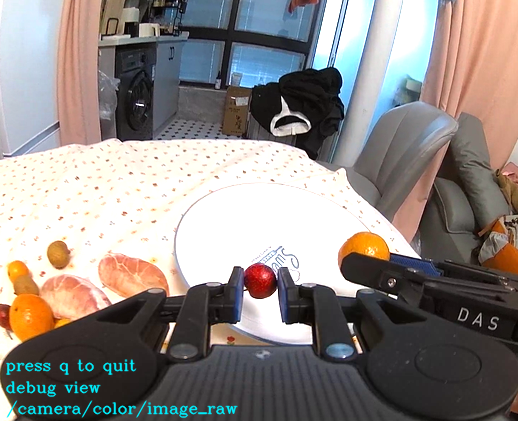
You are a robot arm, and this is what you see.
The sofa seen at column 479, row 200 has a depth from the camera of 0.947 m.
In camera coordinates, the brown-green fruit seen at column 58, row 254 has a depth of 0.202 m.
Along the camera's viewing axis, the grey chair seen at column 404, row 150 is 0.957 m out.
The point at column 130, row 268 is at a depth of 0.211 m.
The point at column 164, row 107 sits 2.213 m from the camera.
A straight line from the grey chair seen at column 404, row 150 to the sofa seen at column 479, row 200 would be 0.499 m long.
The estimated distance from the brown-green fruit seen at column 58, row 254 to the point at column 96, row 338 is 0.209 m.
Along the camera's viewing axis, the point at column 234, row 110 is 2.321 m out.
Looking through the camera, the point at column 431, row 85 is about 0.884 m away.
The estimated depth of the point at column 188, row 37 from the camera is 2.231 m.
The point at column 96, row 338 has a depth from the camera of 0.057 m.
